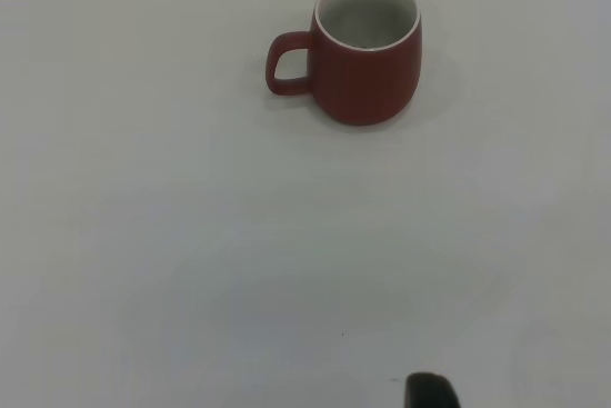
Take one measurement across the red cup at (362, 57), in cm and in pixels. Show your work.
True size ~ 11.7 cm
Endpoints: (268, 57), (420, 57)
Apparent size = 420 - 268 = 152 px
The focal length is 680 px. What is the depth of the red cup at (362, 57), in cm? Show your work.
Depth = focal length * true size / apparent size = 680 * 11.7 / 152 = 52.3 cm
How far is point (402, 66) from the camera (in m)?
0.51
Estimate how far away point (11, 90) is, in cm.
57.6
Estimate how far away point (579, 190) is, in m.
0.53
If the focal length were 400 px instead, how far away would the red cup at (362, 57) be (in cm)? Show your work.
Depth = focal length * true size / apparent size = 400 * 11.7 / 152 = 30.8 cm
